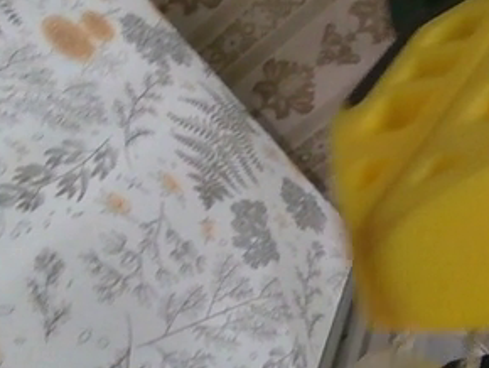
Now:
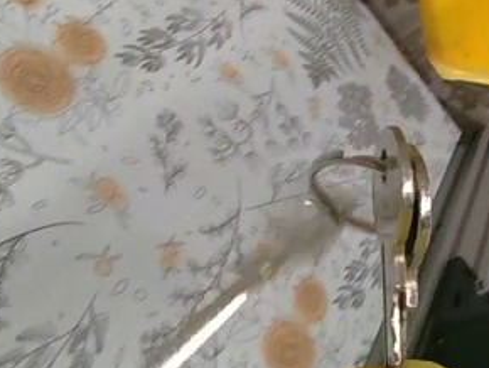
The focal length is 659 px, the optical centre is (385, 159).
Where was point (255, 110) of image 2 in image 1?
[144, 239]
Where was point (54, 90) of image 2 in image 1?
out of view
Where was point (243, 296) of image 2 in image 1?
out of view
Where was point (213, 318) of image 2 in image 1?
out of view
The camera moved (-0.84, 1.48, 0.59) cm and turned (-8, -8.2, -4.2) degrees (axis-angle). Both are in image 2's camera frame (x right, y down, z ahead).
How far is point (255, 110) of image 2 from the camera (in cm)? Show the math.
In image 1: (144, 239)
Lens distortion: small
Without the rotation = (144, 239) rotated by (8, 8.2, 4.2) degrees = (246, 132)
Disparity in y = 132 - 110 = 22 px
Pixels from centre = 132 - 159 = -27 px
Depth = (focal length * move down - pixels from centre * move ahead) / disparity = (659 * 1.48 - (-27) * 0.59) / 22 = (975.32 - (-15.93)) / 22 = 991.25 / 22 = 45.1 cm
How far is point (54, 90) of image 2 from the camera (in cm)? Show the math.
In image 1: out of view, so can't triangulate
Depth ≈ 33.9 cm
